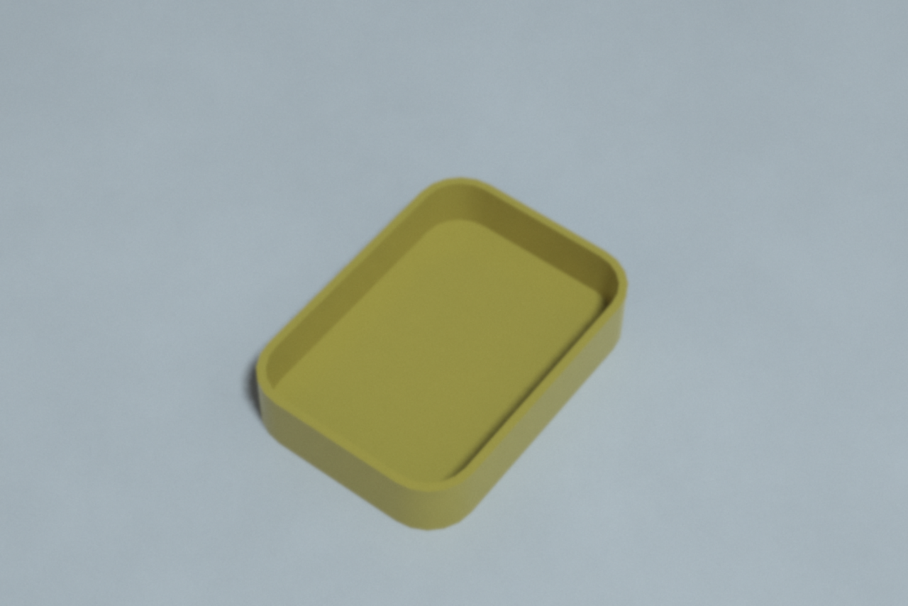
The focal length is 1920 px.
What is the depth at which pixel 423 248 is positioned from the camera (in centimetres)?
52.5

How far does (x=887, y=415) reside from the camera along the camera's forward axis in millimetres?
498

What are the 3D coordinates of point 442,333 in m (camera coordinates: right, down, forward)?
(-0.003, 0.008, 0.507)

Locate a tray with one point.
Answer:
(442,351)

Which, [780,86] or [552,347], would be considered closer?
[552,347]

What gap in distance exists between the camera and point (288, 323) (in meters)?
0.490

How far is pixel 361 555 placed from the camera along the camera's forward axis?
1.541 feet

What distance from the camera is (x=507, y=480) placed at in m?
0.484

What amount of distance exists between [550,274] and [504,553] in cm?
8.6

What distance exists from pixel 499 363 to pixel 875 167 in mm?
131

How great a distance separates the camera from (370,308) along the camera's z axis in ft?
1.680

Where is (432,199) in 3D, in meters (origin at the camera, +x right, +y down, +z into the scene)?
(-0.006, -0.028, 0.519)

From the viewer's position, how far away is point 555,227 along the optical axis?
0.511 meters

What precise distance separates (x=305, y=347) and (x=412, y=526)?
5.8 centimetres

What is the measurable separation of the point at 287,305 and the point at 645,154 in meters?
0.114

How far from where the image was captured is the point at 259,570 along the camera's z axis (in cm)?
46.7

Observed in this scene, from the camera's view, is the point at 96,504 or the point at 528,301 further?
the point at 528,301

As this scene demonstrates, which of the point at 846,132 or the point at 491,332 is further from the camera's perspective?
the point at 846,132
